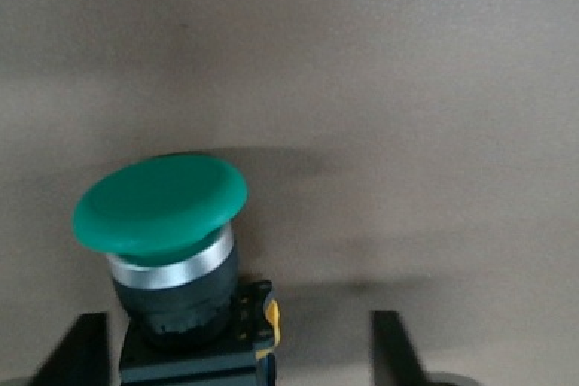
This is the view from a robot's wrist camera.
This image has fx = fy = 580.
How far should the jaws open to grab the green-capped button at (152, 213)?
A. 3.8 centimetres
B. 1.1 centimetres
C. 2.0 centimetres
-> A
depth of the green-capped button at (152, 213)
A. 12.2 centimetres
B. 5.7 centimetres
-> A
